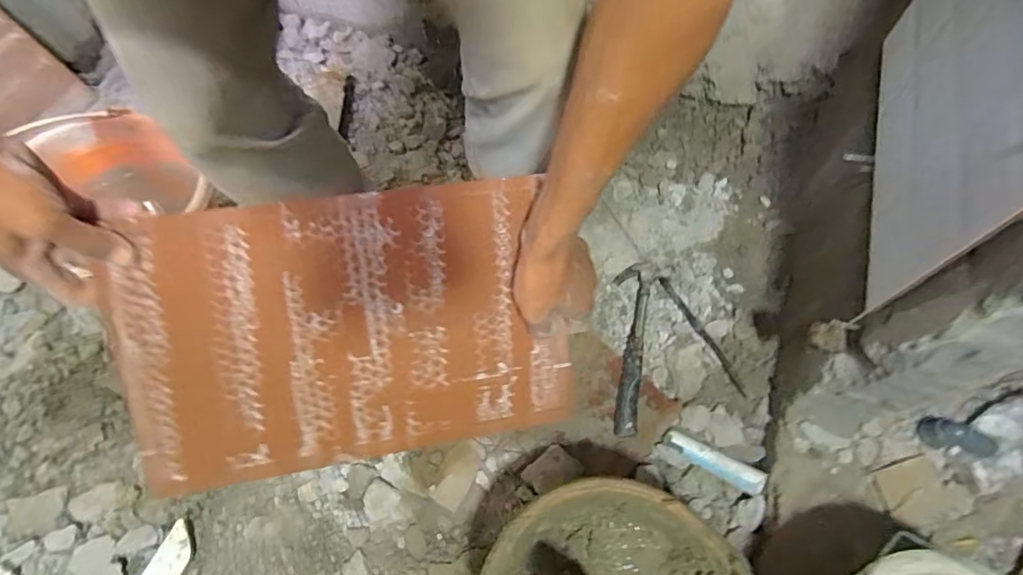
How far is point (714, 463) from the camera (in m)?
0.700
